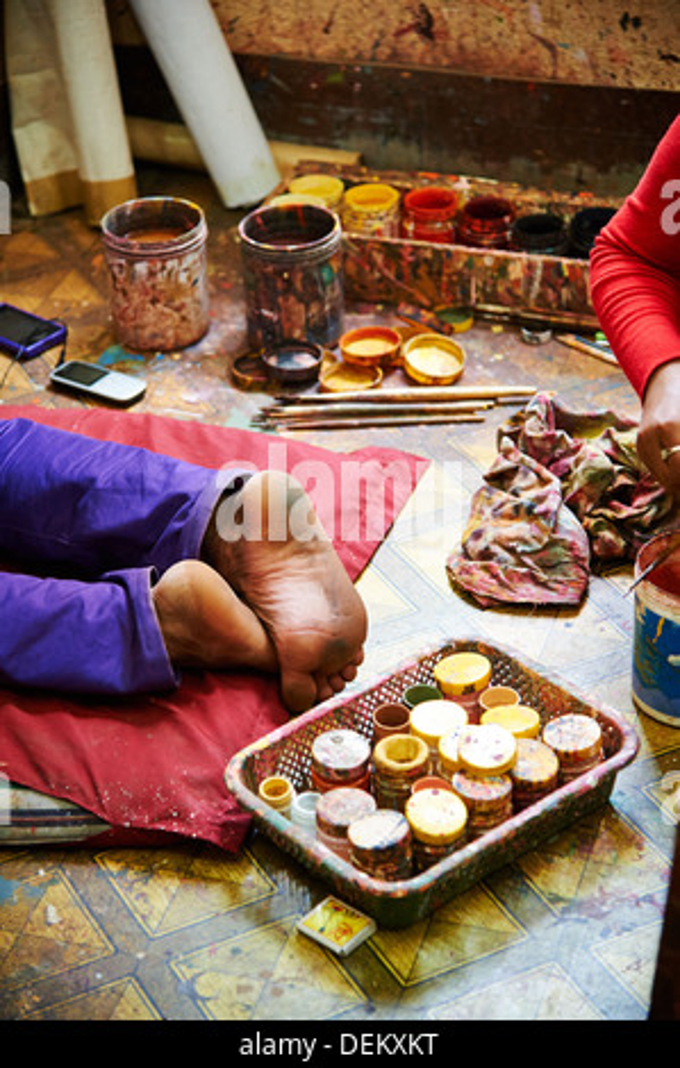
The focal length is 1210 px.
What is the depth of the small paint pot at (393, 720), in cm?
226.2
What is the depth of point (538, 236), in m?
3.797
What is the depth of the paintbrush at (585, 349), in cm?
363.7
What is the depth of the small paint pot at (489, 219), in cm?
390.2
